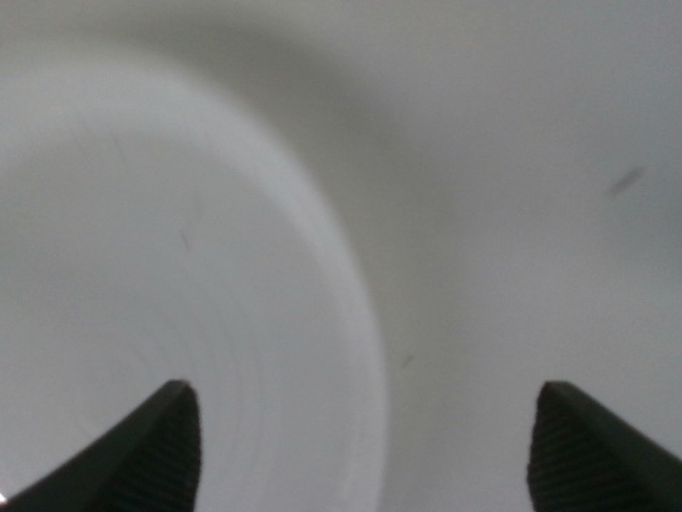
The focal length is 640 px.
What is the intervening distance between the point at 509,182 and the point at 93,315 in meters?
0.137

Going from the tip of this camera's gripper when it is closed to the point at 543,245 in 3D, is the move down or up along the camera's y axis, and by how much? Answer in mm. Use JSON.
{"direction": "up", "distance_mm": 34}

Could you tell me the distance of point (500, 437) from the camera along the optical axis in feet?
0.611

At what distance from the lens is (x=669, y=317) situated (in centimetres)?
17.4

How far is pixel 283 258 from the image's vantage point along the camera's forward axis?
194 millimetres

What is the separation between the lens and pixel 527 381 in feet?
0.604

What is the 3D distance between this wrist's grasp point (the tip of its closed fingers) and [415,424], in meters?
0.076

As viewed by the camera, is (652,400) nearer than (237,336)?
Yes

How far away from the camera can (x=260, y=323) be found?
19.5cm

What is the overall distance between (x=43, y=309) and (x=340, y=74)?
12.5 cm

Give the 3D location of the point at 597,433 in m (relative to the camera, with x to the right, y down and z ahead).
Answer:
(0.037, 0.026, 0.095)

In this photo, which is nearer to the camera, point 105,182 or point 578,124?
point 578,124

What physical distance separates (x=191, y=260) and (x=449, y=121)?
0.089 metres

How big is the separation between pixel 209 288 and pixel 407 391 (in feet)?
0.222

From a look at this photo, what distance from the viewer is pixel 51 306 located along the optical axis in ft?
0.699

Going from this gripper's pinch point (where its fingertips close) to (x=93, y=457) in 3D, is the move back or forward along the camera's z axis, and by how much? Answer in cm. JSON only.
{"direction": "back", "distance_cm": 3.3}

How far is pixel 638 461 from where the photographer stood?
0.288ft

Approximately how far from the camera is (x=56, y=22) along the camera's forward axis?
0.214 m

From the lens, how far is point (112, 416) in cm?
20.9

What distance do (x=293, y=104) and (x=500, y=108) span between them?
6.2 centimetres

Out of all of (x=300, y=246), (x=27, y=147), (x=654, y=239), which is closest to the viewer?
(x=654, y=239)

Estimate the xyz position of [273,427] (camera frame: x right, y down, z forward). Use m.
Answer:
(-0.021, 0.052, 0.196)

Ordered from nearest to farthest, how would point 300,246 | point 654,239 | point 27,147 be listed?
point 654,239, point 300,246, point 27,147

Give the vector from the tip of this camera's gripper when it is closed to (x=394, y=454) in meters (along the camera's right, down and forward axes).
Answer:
(0.011, 0.027, 0.072)

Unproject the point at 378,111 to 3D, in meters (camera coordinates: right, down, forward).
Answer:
(0.011, -0.043, 0.192)

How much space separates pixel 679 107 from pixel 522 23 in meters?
0.048
